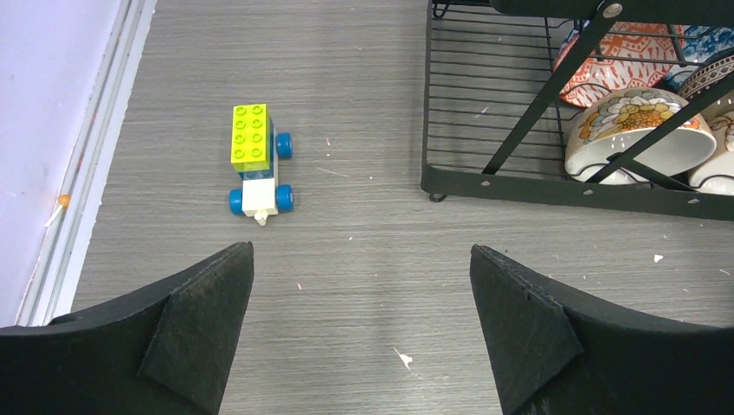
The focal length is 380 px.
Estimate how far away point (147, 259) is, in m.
0.376
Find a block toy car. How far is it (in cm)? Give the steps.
Pixel: (260, 199)
Edge pixels: (261, 104), (261, 225)
Span in pixels = 225 - 104 = 121 px
True span ≈ 11.9 cm
Depth = focal length · true span / span in pixels = 380 · 11.9 / 121 = 37.4 cm
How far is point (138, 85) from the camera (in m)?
0.458
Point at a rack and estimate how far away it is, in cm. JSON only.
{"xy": [498, 117], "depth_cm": 44.1}
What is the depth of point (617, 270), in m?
0.375
